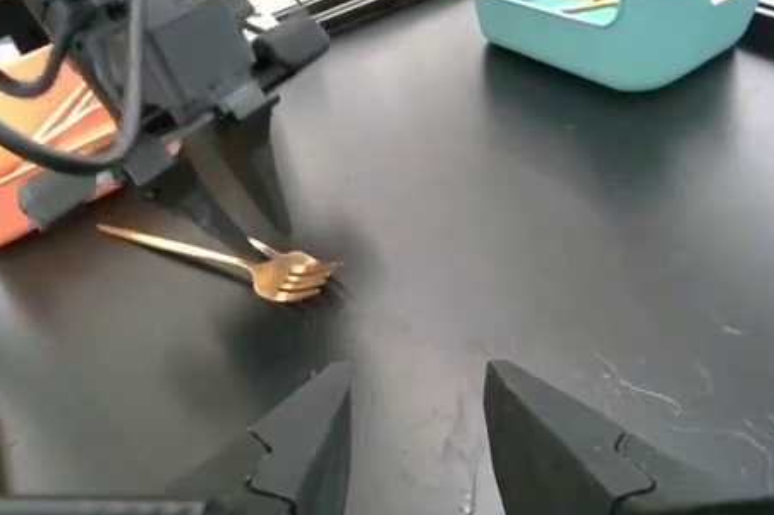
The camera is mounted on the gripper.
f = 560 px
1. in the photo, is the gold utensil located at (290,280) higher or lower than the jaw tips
higher
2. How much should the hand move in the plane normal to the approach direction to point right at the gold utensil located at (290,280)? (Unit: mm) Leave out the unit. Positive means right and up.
(-54, -51)
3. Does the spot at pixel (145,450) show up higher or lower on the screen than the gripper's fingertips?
lower
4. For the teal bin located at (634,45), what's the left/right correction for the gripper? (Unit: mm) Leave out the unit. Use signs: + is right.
+165
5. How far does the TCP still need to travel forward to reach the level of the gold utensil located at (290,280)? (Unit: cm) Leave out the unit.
20.5
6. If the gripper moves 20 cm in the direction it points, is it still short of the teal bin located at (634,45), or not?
yes
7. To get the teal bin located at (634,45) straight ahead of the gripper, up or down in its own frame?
up
